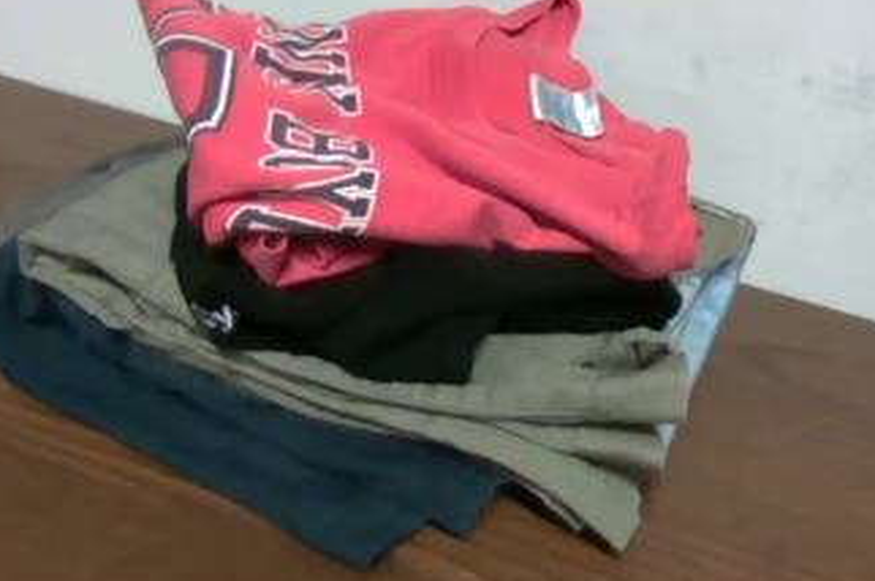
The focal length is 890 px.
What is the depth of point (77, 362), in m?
0.36
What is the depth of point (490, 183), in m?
0.36
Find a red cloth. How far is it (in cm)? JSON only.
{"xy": [368, 137], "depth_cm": 35.6}
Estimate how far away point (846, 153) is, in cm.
55.3
